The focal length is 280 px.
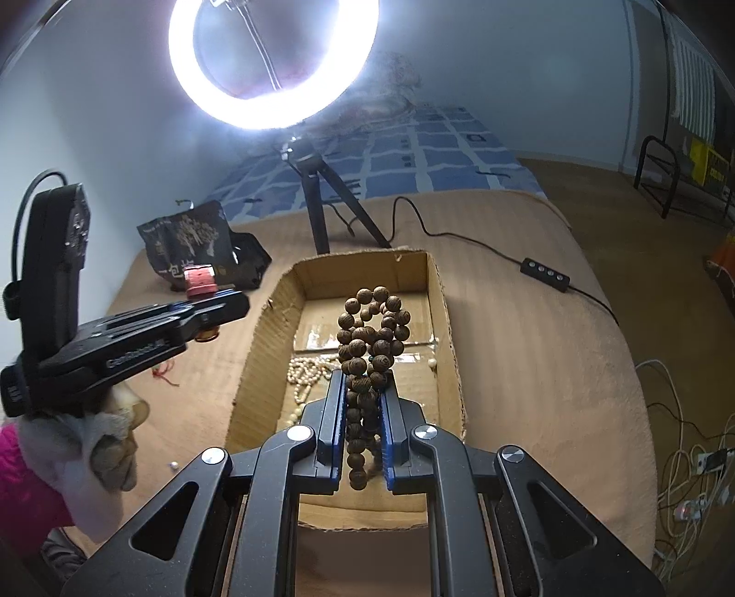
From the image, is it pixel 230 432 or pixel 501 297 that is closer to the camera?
pixel 230 432

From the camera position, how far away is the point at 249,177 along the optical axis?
0.85 m

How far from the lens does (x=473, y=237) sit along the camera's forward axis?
15.20 inches

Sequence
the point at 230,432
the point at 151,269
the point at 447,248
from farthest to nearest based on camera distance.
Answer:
the point at 151,269 > the point at 447,248 > the point at 230,432

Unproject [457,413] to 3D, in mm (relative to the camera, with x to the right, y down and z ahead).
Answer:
(67, 75, 179)

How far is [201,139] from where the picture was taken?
2.571 ft

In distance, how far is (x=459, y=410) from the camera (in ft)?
0.58

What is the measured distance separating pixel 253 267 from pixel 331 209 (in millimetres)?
202

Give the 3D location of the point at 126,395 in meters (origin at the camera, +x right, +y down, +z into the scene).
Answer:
(-0.144, 0.055, 0.122)

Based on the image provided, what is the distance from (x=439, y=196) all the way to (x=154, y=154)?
32.49 inches

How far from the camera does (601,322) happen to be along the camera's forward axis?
0.815 feet

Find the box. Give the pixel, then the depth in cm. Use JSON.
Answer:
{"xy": [443, 321], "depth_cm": 24.0}

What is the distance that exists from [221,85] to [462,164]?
0.56 metres

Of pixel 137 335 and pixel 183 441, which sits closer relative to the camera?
pixel 137 335

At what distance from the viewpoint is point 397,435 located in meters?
0.08

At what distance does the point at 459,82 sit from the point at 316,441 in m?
1.58

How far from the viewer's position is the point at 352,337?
115 mm

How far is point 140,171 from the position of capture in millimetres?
561
